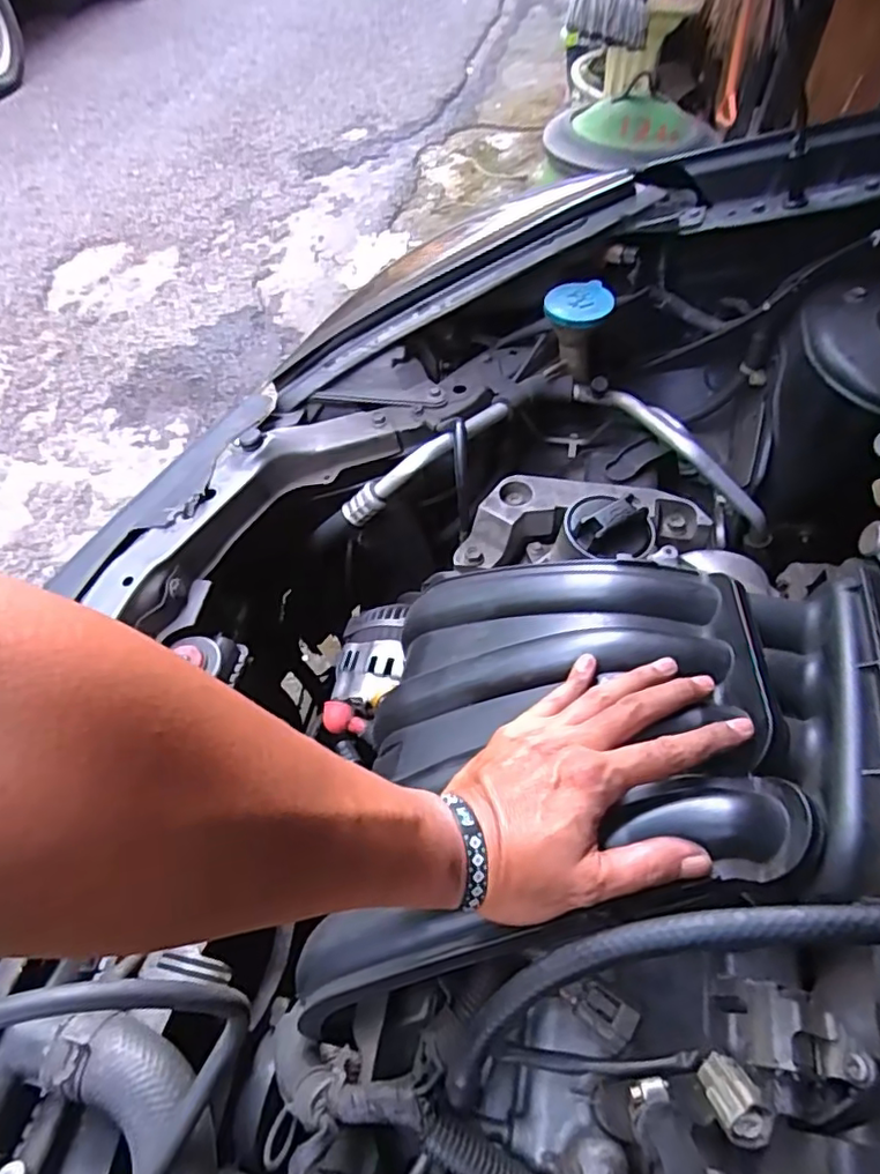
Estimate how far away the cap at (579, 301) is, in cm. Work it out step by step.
Endpoints: (543, 309), (615, 301)
Physical size: about 6.5 cm
Size in the image = sqrt((615 - 543)^2 + (309 - 301)^2) = 72 px
Focal length: about 660 px
Depth = focal length * physical size / size in the image = 660 * 6.5 / 72 = 59.6 cm
